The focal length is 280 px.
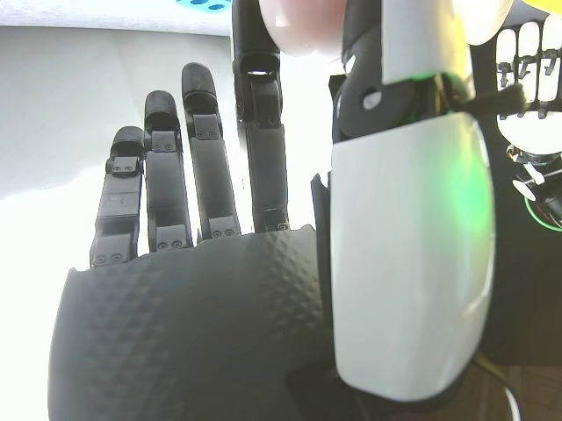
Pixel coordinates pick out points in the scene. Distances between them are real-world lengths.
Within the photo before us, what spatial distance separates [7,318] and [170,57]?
0.361 metres

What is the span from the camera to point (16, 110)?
26.6 centimetres

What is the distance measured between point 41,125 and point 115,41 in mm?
131

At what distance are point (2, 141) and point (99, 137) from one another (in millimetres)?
89

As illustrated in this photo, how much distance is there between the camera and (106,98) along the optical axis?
0.312 metres

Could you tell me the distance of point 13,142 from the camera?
10.50 inches

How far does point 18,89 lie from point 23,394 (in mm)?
331

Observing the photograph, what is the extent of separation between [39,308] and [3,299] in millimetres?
34

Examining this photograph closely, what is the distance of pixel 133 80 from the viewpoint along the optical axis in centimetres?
32.7

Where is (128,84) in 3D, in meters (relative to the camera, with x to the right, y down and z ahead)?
(-0.184, -0.169, 0.324)

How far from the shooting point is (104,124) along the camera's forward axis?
311 mm

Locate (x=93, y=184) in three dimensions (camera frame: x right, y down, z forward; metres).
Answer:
(-0.214, -0.047, 0.310)

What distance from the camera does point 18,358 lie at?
0.950ft

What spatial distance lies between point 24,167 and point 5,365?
215 mm

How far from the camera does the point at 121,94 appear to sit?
32.0 cm

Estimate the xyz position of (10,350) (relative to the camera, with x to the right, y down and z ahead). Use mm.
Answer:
(-296, 136, 284)

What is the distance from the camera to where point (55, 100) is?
284 mm

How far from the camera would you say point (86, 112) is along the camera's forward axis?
0.301m
